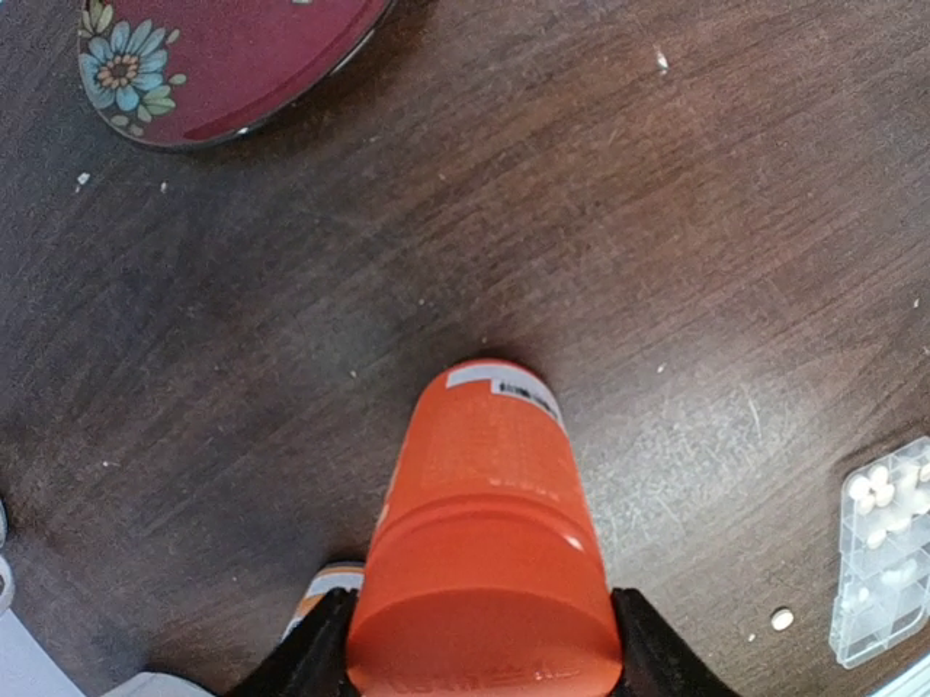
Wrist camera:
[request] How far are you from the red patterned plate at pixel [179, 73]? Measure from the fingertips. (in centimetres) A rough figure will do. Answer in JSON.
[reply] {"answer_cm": 21}
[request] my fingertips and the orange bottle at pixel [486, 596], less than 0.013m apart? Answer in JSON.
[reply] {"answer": false}
